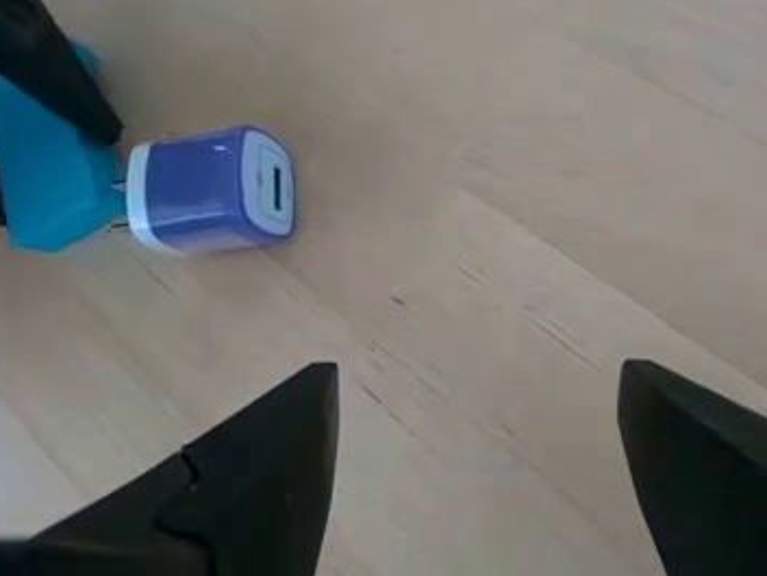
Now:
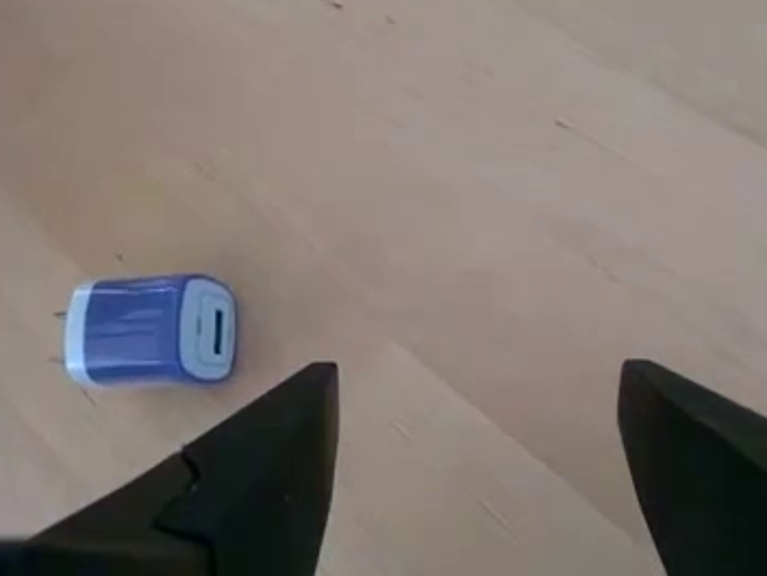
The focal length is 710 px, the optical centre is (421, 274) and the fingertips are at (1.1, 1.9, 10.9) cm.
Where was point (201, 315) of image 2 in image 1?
[261, 168]
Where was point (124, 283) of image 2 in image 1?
[181, 142]
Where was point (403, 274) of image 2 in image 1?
[465, 117]
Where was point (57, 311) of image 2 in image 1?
[117, 178]
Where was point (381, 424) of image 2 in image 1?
[446, 269]
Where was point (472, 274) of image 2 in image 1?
[537, 111]
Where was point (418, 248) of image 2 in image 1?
[479, 90]
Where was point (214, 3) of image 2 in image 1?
out of view
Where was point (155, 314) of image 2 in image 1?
[213, 171]
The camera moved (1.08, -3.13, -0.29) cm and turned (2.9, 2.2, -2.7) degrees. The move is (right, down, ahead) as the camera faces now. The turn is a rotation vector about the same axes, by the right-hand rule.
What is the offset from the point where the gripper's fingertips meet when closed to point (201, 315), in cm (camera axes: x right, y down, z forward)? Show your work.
Match in image 1: (261, 168)
Lens distortion: small
Corrected for the turn = (261, 168) rotated by (-2.9, -2.2, 2.7) degrees = (238, 196)
Disparity in y = 196 − 315 = -119 px
Pixels from centre = 196 − 274 = -78 px
Depth = (focal length × move down − pixels from centre × move ahead) / disparity = (710 × (-3.13) − (-78) × (-0.29)) / (-119) = (-2222.3 − 22.62) / (-119) = -2244.92 / (-119) = 18.9 cm
Right of the camera = (x − centre x) × depth / focal length = (201 − 421) × 18.9 / 710 = -5.9 cm
Down from the camera = (y − centre y) × depth / focal length = (315 − 274) × 18.9 / 710 = 1.1 cm
Offset = (right, down, depth) − fingertips = (-5.9, 1.1, 18.9) − (1.1, 1.9, 10.9) = (-7.0, -0.8, 8.0) cm
Between the fingers? no
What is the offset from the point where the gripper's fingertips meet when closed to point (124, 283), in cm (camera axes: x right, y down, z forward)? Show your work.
Match in image 1: (181, 142)
Lens distortion: small
Corrected for the turn = (181, 142) rotated by (-2.9, -2.2, 2.7) degrees = (158, 165)
Disparity in y = 165 − 283 = -118 px
Pixels from centre = 165 − 274 = -109 px
Depth = (focal length × move down − pixels from centre × move ahead) / disparity = (710 × (-3.13) − (-109) × (-0.29)) / (-118) = (-2222.3 − 31.61) / (-118) = -2253.91 / (-118) = 19.1 cm
Right of the camera = (x − centre x) × depth / focal length = (124 − 421) × 19.1 / 710 = -8.0 cm
Down from the camera = (y − centre y) × depth / focal length = (283 − 274) × 19.1 / 710 = 0.2 cm
Offset = (right, down, depth) − fingertips = (-8.0, 0.2, 19.1) − (1.1, 1.9, 10.9) = (-9.1, -1.7, 8.2) cm
Between the fingers? no
